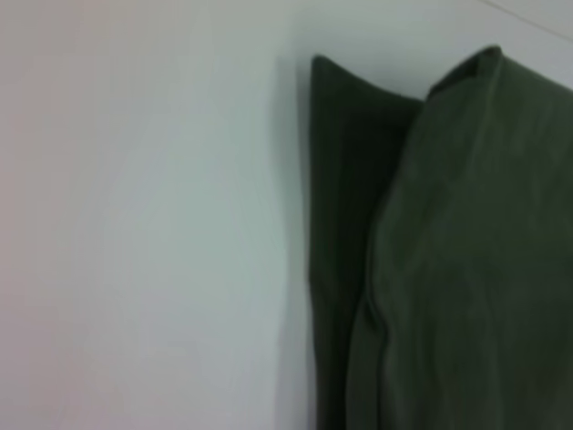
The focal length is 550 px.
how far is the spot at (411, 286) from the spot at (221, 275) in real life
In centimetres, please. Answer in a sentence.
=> Between the spot at (221, 275) and the spot at (411, 286), the distance is 8.2 centimetres.
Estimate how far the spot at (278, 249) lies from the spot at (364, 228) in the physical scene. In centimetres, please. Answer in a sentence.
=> The distance separating the spot at (364, 228) and the spot at (278, 249) is roughly 4.2 centimetres.
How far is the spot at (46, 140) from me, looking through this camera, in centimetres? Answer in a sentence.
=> The camera depth at the spot at (46, 140) is 19.6 centimetres.
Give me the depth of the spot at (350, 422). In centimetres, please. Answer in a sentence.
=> The distance between the camera and the spot at (350, 422) comes out to 20.3 centimetres.
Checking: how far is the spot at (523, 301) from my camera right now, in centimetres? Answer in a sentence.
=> The camera sees the spot at (523, 301) at a depth of 26.1 centimetres.
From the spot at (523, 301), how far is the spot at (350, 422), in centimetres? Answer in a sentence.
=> The actual distance between the spot at (523, 301) and the spot at (350, 422) is close to 11.0 centimetres.
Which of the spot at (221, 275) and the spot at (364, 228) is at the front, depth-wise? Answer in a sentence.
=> Of the spot at (221, 275) and the spot at (364, 228), the one in front from the camera's view is the spot at (221, 275).
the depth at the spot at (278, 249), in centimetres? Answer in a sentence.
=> Measured from the camera, the spot at (278, 249) is 22.0 centimetres away.
